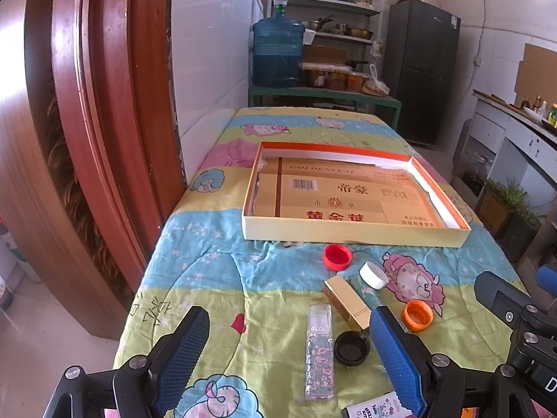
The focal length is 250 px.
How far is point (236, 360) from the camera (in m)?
0.186
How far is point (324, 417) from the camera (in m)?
0.156
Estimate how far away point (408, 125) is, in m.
2.068
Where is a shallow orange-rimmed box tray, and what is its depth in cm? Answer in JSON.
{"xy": [308, 193], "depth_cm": 35.5}
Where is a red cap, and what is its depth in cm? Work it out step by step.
Position in the image: (338, 257)
Endpoints: (323, 253), (350, 262)
Size in the image = √((350 − 323)² + (262 − 253)²) = 28 px
Actual size ≈ 3.2 cm
Distance = focal length × actual size / size in the image = 250 × 3.2 / 28 = 28.6 cm
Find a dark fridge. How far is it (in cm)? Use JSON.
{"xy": [413, 41], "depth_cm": 148.1}
